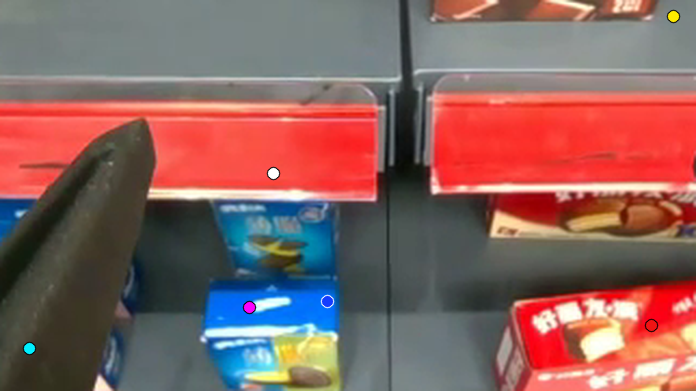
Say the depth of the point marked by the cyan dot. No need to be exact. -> The range from the camera to the point marked by the cyan dot is 80 mm.
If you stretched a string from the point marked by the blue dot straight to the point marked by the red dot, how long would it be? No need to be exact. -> The estimated distance from the point marked by the red dot to the point marked by the blue dot is 239 mm.
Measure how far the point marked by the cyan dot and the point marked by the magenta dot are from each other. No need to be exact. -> The point marked by the cyan dot and the point marked by the magenta dot sit about 442 mm from each other.
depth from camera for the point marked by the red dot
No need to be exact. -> From the viewpoint of this photo, the point marked by the red dot is 515 mm away.
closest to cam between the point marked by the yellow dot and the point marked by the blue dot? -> Looking at the point marked by the yellow dot and the point marked by the blue dot, the camera sits closer to the point marked by the yellow dot.
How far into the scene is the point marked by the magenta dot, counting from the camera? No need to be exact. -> The camera is separated from the point marked by the magenta dot by 516 mm.
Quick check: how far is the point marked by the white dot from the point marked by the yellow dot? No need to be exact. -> The estimated distance from the point marked by the yellow dot to the point marked by the white dot is 173 mm.
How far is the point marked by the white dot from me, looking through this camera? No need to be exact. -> The distance between the lens and the point marked by the white dot is 277 mm.
